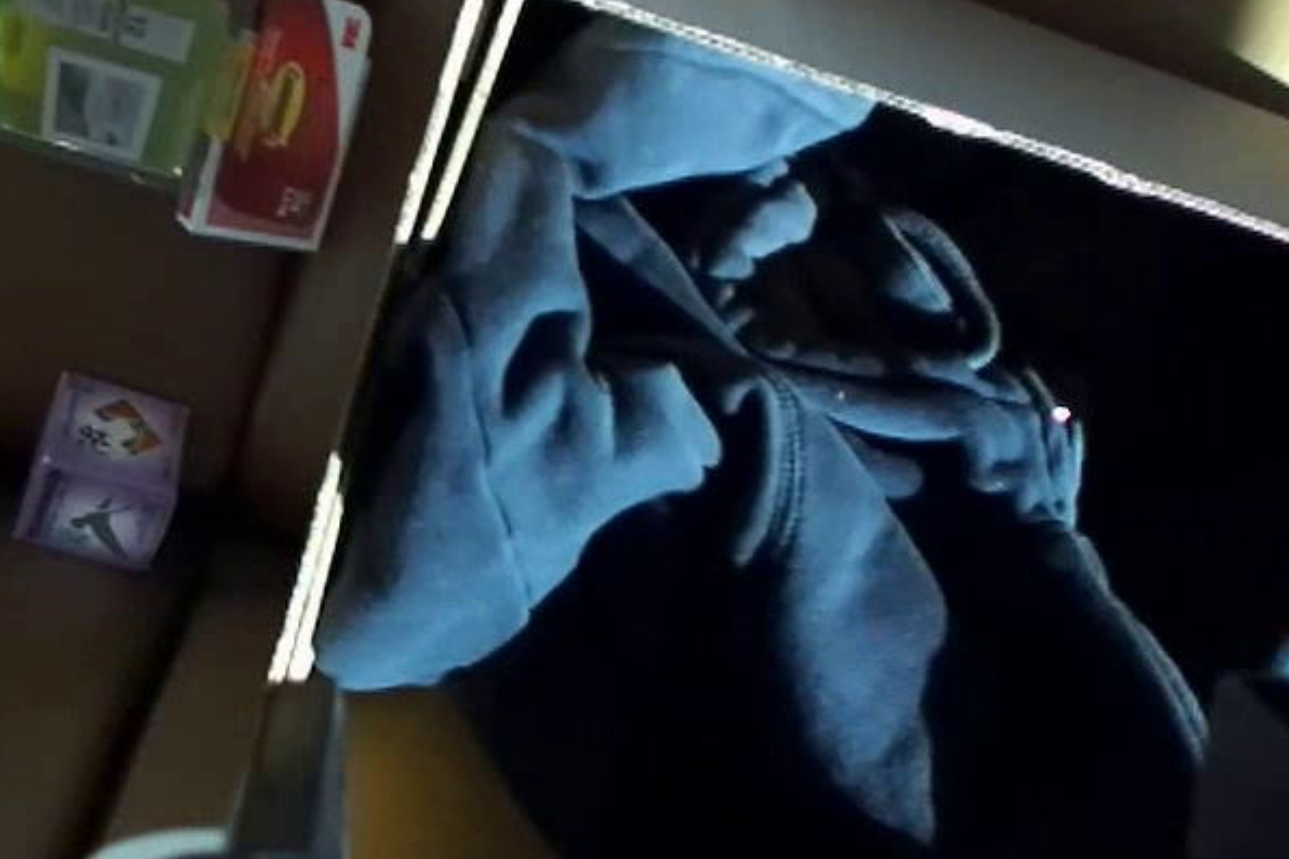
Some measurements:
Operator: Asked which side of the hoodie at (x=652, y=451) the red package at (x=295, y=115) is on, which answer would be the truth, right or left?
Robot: left
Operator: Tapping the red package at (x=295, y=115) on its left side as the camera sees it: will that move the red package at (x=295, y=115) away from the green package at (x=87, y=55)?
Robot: yes
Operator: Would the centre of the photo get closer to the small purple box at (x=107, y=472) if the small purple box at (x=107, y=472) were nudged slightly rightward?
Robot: yes
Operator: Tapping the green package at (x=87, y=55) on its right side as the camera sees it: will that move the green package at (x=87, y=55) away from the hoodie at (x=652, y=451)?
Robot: yes
